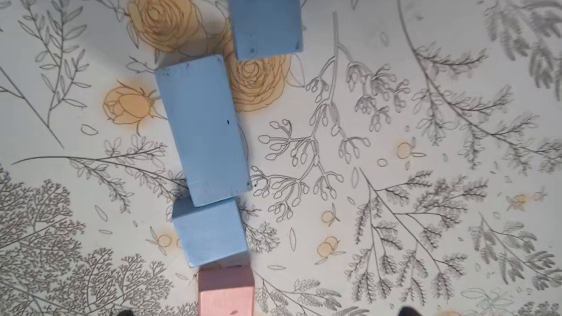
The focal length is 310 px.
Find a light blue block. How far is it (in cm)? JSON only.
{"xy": [209, 229], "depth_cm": 14.9}
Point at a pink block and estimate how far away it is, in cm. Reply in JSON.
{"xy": [225, 285], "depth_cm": 16.2}
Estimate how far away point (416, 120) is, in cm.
17.0
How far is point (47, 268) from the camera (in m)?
0.155
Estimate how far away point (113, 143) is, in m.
0.144
